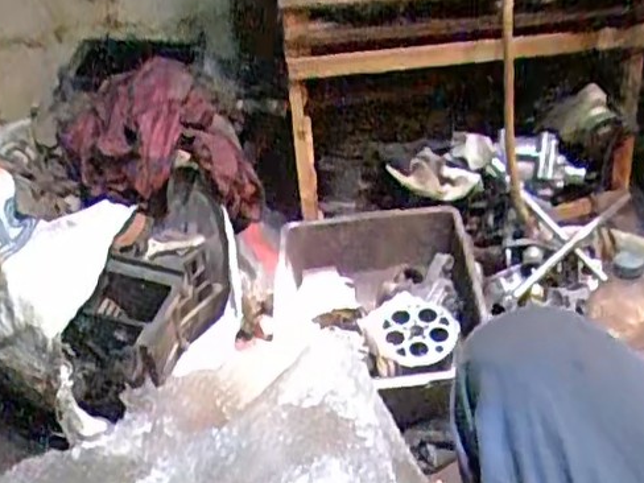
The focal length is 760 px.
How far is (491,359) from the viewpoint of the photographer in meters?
0.531

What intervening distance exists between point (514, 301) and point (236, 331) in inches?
17.72

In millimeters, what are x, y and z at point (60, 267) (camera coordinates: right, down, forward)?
(-371, 36, 1078)

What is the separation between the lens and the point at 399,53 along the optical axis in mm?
1341

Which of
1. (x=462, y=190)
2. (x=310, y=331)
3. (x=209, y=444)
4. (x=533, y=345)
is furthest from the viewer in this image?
(x=462, y=190)

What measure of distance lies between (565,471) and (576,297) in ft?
2.714

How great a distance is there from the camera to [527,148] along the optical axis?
52.79 inches

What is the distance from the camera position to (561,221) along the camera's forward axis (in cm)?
139.7

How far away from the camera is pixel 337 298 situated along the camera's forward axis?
1.209 m

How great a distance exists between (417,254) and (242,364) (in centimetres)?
38.7

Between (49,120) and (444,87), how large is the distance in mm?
764

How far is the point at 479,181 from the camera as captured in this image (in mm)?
1348

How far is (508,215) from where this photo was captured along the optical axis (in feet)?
4.343

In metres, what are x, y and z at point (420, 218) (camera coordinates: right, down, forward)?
(0.175, -0.041, 1.353)

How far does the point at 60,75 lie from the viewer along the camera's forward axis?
150.3 centimetres

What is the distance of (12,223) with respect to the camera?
1109 mm

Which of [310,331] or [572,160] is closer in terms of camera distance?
[310,331]

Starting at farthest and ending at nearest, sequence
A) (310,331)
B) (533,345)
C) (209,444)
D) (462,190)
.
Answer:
(462,190)
(310,331)
(209,444)
(533,345)

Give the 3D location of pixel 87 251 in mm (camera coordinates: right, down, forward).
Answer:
(-334, 14, 1085)

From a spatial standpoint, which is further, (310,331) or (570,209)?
(570,209)

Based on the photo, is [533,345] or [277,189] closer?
[533,345]

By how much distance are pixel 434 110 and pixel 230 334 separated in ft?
2.449

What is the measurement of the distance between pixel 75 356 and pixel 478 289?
0.623m
